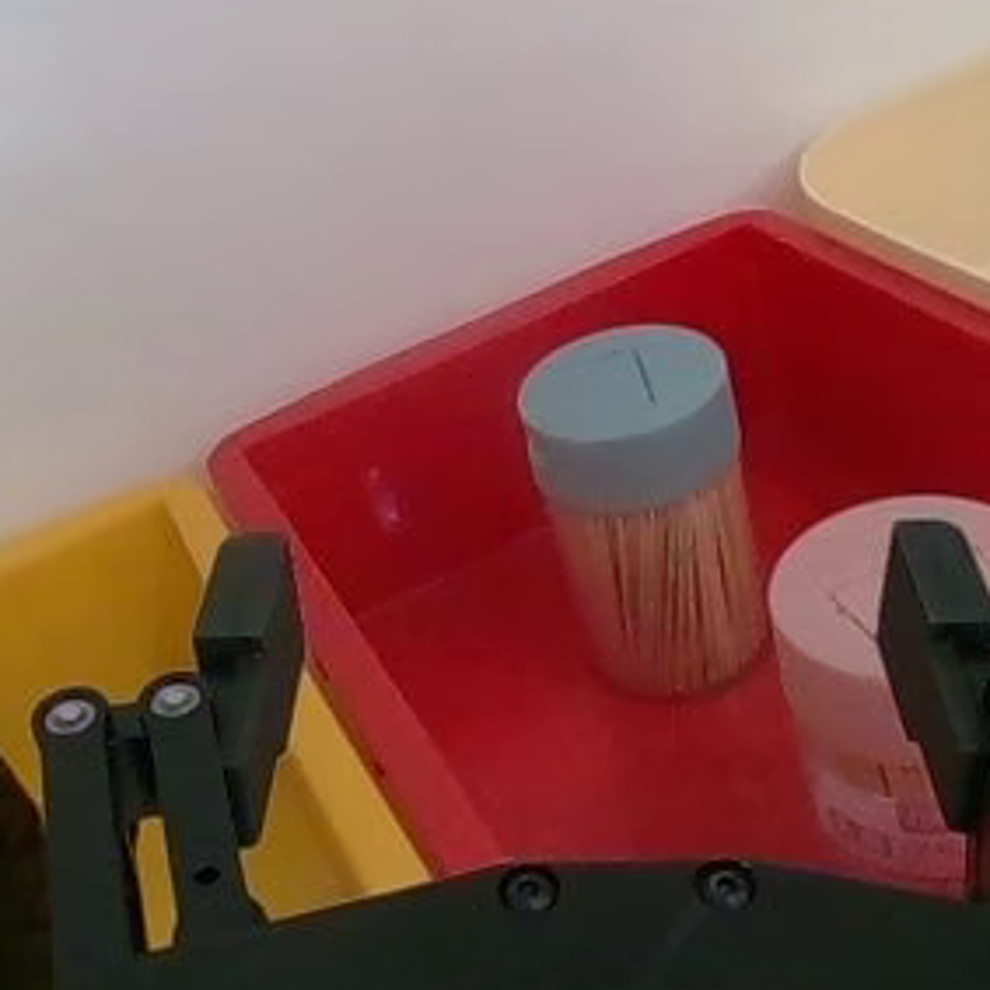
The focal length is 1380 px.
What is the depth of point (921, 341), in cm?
36.6
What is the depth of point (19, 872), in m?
0.303
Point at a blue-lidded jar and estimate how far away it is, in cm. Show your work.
Location: (634, 512)
Endpoints: (607, 329), (698, 692)
Size in pixels = √((698 - 607)² + (692 - 329)²) = 374 px
True size ≈ 9.4 cm
Distance = focal length × true size / size in pixels = 1380 × 9.4 / 374 = 34.7 cm
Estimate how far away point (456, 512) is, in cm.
41.3
